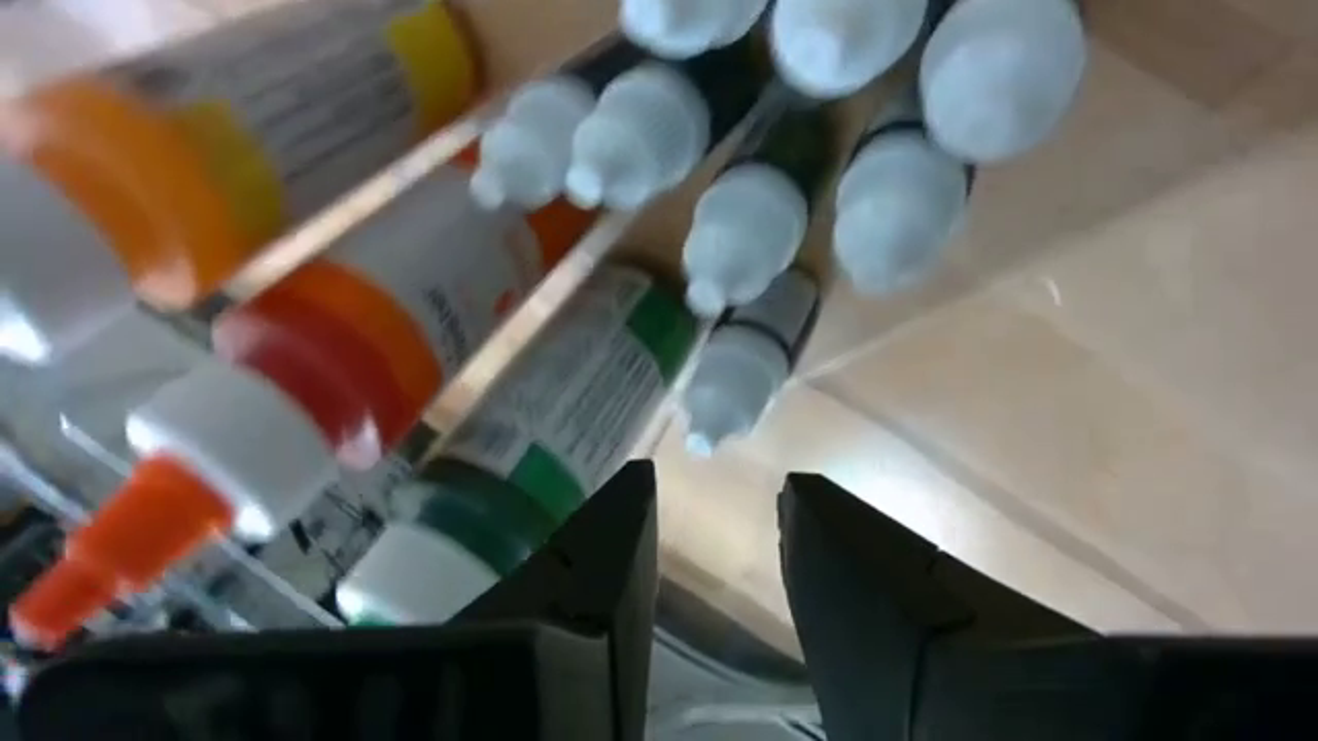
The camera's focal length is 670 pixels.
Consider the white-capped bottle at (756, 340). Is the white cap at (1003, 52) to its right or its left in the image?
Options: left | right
right
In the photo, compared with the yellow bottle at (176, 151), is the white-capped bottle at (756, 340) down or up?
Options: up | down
down
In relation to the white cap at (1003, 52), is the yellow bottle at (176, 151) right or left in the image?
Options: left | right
left
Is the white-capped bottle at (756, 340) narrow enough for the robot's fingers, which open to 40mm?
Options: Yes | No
Yes
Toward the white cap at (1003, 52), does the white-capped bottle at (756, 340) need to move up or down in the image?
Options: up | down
up
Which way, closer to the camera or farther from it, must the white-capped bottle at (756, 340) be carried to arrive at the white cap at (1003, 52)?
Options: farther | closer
closer
